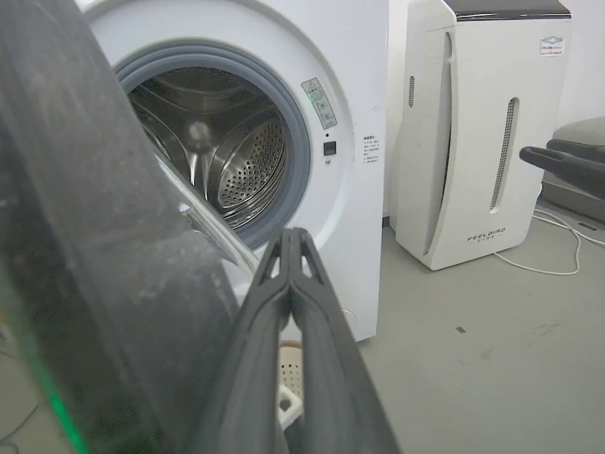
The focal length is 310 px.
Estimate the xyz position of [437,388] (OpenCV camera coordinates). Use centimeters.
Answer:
(27.2, 32.8, 62.2)

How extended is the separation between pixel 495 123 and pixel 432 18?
0.29 m

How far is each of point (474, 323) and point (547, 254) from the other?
451mm

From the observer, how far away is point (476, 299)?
0.84m

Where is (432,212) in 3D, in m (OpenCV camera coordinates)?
(0.377, -0.040, 0.899)

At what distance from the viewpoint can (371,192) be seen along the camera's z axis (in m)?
0.55

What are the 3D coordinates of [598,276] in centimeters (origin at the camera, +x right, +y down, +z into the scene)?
(86.4, 14.5, 87.4)

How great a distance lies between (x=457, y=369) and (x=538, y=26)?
0.79 m

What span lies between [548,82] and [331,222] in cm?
68.0

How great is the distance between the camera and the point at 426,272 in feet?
3.14

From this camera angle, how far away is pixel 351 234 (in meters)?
0.58

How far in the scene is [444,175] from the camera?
842 mm

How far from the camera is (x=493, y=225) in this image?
3.016ft

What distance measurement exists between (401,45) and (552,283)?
32.93 inches

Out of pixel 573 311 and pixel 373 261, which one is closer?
pixel 373 261

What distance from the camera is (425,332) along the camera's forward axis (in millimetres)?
753

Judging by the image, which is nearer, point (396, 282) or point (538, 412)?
point (538, 412)

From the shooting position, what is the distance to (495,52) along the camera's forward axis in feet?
2.18

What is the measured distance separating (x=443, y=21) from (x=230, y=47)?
0.55 metres

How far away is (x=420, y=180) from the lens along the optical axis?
0.91m

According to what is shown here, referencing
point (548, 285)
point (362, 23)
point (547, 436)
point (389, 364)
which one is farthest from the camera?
point (548, 285)

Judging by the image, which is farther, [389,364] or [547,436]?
[389,364]

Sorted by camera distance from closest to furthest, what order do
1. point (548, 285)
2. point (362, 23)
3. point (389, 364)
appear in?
1. point (362, 23)
2. point (389, 364)
3. point (548, 285)
